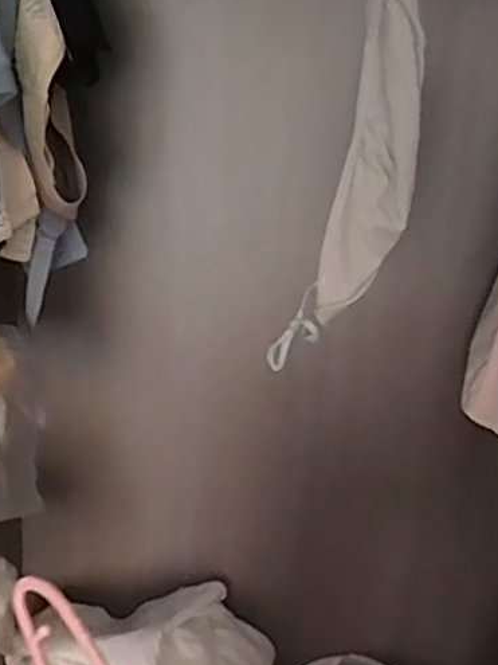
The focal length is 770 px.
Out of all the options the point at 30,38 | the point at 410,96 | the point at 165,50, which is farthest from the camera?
the point at 165,50

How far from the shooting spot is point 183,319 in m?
1.033

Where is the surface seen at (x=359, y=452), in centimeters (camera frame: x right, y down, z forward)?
(15.2, 16.5, 106.4)

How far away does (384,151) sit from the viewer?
51.6cm

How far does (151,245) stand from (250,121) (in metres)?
0.199

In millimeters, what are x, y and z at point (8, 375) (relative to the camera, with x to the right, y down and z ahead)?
(-219, 39, 699)

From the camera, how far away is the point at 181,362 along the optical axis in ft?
3.459

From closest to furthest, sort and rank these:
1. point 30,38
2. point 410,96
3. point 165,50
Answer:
1. point 410,96
2. point 30,38
3. point 165,50

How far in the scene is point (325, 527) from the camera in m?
1.099

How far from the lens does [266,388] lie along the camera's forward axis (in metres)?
1.060

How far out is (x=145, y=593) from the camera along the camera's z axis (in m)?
1.109

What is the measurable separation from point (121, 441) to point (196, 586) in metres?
0.228

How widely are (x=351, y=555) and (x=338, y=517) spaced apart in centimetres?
5.8

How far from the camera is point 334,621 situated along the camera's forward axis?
1.115m

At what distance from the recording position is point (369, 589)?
3.615 feet

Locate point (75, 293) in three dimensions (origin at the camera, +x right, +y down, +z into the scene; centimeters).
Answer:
(-22.8, -5.1, 101.4)

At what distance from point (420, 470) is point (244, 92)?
54.6 cm

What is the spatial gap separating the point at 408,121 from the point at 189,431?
2.198 ft

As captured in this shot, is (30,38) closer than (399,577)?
Yes

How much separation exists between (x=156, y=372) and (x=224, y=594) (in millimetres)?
322

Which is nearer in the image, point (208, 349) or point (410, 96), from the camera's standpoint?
point (410, 96)

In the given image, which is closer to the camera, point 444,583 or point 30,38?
point 30,38

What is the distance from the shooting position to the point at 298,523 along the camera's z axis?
110.5 centimetres
